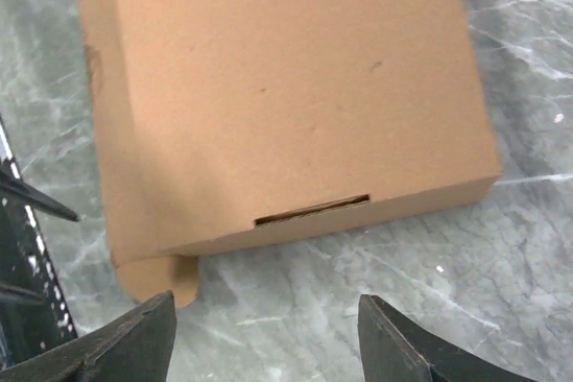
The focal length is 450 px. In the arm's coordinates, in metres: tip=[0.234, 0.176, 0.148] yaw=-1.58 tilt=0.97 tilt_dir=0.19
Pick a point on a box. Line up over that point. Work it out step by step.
Box: pixel (290, 115)
Going straight down, the gripper lands at: (337, 294)
Error right in the image: about -0.013 m
Error up in the image: about 0.092 m
Image right, in the arm's axes = (cos(yaw), sin(yaw)) = (cos(-1.58), sin(-1.58)) = (-0.009, -1.000)
Image up, in the arm's axes = (-sin(yaw), cos(yaw)) = (1.000, -0.009)
Move = error right * image right + error up * image up = -0.013 * (-0.009, -1.000) + 0.092 * (1.000, -0.009) = (0.092, 0.012) m
New position = tip + move = (0.234, 0.176) + (0.092, 0.012) = (0.326, 0.188) m
Distance to move = sqrt(0.092^2 + 0.012^2) = 0.093 m
Already lined up (within 0.02 m)? 0.093 >= 0.02, so no
